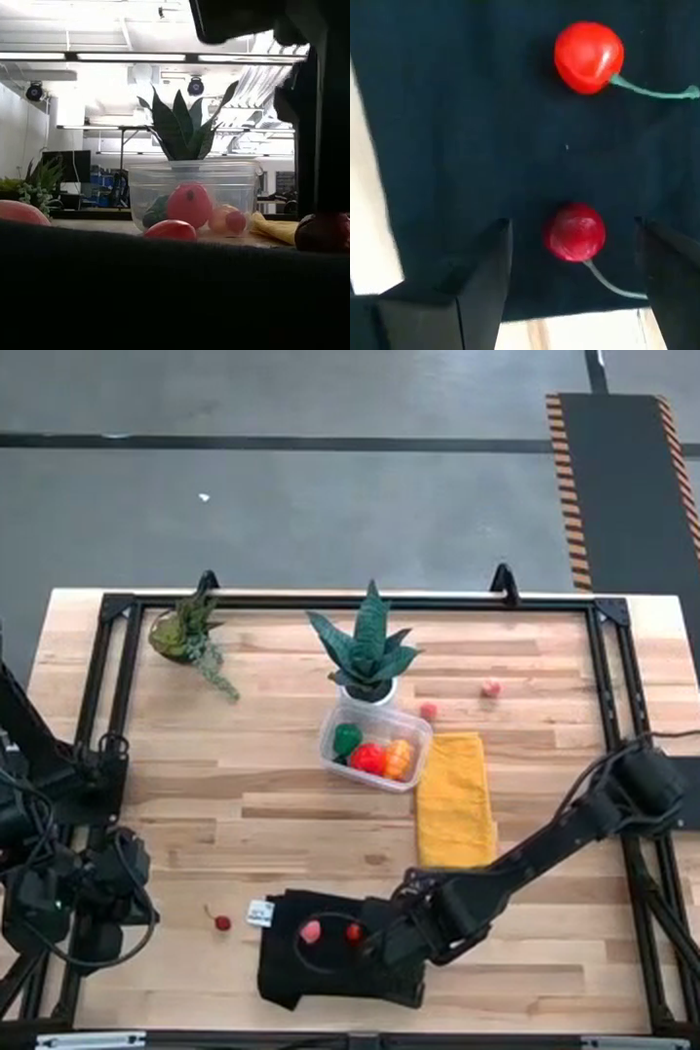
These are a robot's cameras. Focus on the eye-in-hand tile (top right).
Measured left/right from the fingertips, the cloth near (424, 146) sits 6 centimetres left.
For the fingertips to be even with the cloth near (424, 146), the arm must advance 3 centimetres.
